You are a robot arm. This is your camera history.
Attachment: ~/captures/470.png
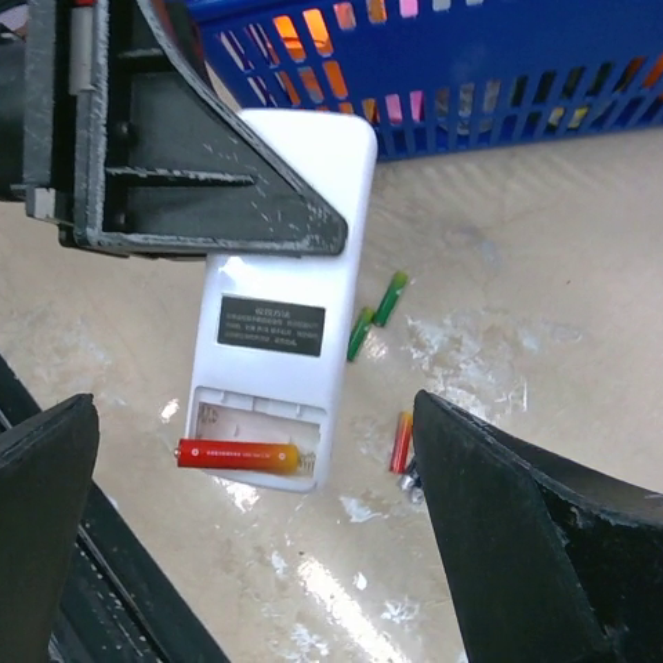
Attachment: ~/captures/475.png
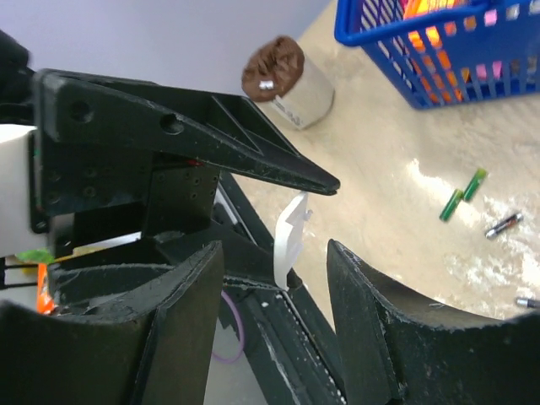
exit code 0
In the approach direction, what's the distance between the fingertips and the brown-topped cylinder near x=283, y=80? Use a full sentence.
Along where the gripper points, the separation between its tips and the brown-topped cylinder near x=283, y=80 is 38.7cm.
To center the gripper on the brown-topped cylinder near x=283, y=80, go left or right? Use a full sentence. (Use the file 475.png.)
The brown-topped cylinder near x=283, y=80 is positioned to the gripper's right.
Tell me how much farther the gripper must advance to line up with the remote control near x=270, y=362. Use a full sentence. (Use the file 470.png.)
For the fingertips to be even with the remote control near x=270, y=362, the arm must advance 3.4cm.
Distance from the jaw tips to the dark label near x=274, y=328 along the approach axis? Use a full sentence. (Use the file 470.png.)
The along-axis distance from the fingertips to the dark label near x=274, y=328 works out to 4.2cm.
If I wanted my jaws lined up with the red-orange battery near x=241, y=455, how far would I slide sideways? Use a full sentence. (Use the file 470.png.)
Centering the tool tip on the red-orange battery near x=241, y=455 calls for a sideways translation of 0.5cm to the left.
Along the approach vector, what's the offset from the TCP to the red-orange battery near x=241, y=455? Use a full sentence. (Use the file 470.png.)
Ignoring sideways offset, the red-orange battery near x=241, y=455 is ahead of the fingertips along the gripper's axis by 1.0cm.
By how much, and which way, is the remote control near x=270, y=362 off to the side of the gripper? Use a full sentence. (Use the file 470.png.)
Taken left-right from the claw, the remote control near x=270, y=362 is located 0.5cm to the right.
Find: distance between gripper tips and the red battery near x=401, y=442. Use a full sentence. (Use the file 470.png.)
The gap from the gripper tips to the red battery near x=401, y=442 is around 25.8cm.
